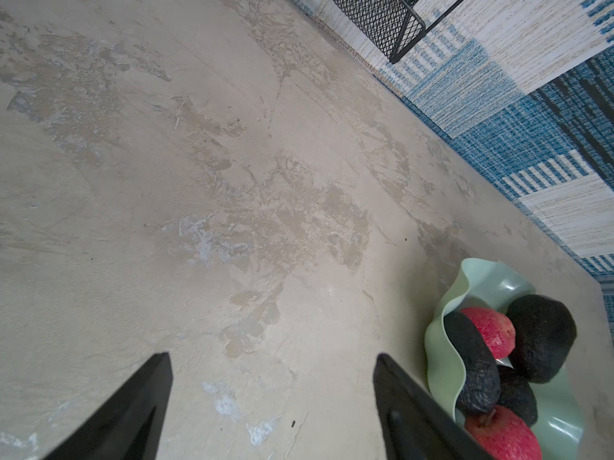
**I'm checking: the surface at 2,295 further than 2.3 inches from the camera?**
yes

**The surface at 540,277 or the surface at 337,368: which one is nearer the camera?**
the surface at 337,368

**How much extra distance from the camera does the surface at 494,32 have compared with the surface at 96,186, in inches?**
8.5 inches

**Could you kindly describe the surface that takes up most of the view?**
It is a beige-grey surface with a mottled, worn-looking finish.

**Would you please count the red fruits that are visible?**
There are two red fruits visible.

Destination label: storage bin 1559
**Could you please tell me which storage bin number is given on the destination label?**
Storage bin 1559

**From the viewpoint of this shot, is the bowl at 434,350 under 6 inches away?**
no

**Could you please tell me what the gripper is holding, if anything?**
The gripper doesn't appear to be holding anything.

